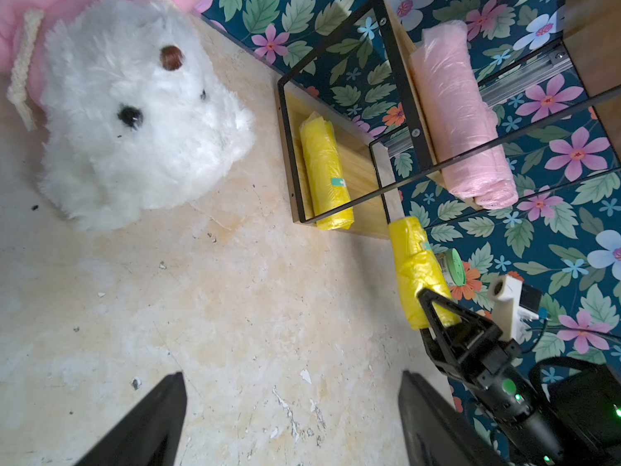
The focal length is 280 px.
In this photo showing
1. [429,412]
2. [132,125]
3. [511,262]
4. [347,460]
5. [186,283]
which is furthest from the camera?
[511,262]

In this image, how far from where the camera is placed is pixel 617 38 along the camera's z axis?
11.20 inches

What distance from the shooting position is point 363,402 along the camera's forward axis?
0.380m

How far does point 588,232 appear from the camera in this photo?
0.581 meters

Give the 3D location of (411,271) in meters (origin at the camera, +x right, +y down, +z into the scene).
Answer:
(0.123, 0.044, 0.350)

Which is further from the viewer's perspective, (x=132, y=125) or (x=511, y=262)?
(x=511, y=262)

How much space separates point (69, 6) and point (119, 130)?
66 mm

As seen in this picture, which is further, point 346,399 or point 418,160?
point 346,399

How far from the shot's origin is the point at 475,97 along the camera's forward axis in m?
0.274

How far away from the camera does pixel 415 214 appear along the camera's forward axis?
0.786m

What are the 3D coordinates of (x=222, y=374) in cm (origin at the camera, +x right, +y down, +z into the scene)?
(-7.7, 11.4, 23.7)

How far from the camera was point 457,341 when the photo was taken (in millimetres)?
309

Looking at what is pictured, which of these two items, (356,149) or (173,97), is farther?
(356,149)

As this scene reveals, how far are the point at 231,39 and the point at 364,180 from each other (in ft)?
1.043

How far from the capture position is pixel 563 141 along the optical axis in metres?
0.609

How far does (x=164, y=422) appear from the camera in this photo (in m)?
0.082

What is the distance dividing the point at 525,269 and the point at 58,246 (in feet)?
2.606

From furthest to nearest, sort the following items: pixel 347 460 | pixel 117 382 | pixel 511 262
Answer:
pixel 511 262
pixel 347 460
pixel 117 382

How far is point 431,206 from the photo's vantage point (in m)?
0.761

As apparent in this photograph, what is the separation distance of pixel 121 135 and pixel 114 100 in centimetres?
1.7

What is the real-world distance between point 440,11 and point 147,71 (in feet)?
1.651

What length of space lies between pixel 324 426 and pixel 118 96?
0.341 m

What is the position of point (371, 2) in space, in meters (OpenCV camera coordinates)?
(0.069, -0.246, 0.317)
